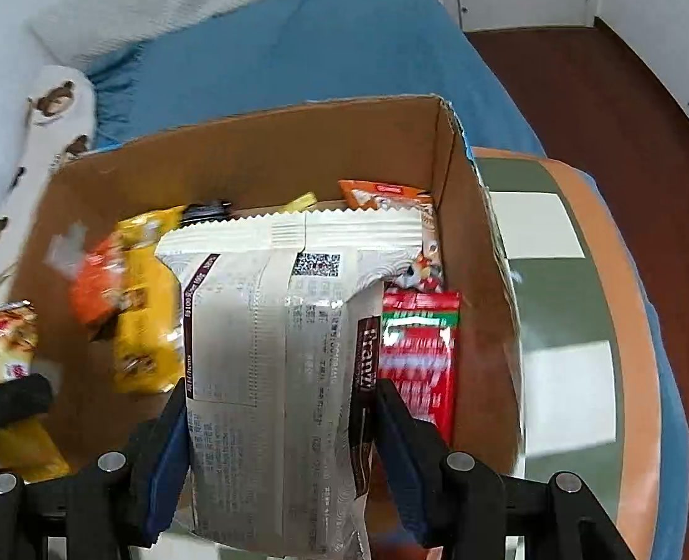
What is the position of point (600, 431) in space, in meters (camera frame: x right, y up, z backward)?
(0.206, -0.113, -0.237)

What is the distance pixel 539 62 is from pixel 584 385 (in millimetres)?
1467

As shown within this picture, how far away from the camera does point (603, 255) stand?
29.0cm

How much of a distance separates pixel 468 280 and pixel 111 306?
0.289 m

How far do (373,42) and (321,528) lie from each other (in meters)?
0.997

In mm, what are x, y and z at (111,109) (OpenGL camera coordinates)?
(-843, 656, -1155)

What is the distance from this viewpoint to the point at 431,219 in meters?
0.313

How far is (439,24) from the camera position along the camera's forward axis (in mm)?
801

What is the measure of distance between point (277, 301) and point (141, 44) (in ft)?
5.566

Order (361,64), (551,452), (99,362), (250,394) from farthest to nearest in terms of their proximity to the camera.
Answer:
1. (361,64)
2. (99,362)
3. (551,452)
4. (250,394)

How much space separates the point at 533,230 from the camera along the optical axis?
31.9cm

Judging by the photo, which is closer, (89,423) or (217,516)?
(217,516)

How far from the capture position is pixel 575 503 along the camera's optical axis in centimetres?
6.1

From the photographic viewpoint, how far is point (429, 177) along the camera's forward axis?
318 millimetres

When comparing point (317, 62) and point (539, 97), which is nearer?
point (317, 62)

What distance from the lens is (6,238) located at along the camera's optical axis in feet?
2.983

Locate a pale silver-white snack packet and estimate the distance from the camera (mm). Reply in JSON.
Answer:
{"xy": [275, 364], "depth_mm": 91}

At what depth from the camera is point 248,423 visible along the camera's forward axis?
0.091 meters
